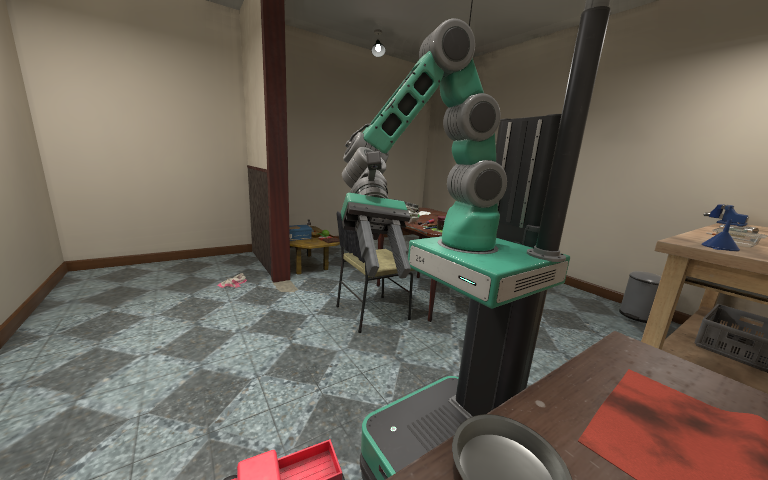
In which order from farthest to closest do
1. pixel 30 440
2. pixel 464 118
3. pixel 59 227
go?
pixel 59 227 → pixel 30 440 → pixel 464 118

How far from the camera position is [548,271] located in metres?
0.729

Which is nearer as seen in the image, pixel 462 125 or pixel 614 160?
pixel 462 125

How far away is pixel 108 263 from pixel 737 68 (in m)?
5.452

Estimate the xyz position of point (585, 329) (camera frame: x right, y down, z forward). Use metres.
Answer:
(1.555, 0.690, 2.301)

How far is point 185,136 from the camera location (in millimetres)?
3020

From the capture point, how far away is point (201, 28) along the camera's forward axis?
2.886 metres

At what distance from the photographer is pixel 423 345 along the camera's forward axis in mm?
1972

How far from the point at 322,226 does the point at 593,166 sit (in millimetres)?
3166

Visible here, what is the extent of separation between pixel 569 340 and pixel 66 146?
4374 mm

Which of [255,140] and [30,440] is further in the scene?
[255,140]

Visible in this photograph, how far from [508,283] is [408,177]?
4.219 metres

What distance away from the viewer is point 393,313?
236.6 centimetres

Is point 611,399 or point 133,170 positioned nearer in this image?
point 611,399

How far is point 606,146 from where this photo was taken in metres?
2.796

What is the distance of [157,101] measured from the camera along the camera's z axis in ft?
9.308

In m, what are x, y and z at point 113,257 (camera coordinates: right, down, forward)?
(-2.656, 0.172, 2.928)

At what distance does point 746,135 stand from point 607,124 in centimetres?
88.9

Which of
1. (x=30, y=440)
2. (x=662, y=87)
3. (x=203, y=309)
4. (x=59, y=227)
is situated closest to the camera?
(x=30, y=440)

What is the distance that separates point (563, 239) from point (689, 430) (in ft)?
10.281

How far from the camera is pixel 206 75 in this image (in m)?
2.995

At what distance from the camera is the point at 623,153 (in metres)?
2.695

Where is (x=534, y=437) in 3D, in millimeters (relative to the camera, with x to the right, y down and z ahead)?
(195, 256, 386)
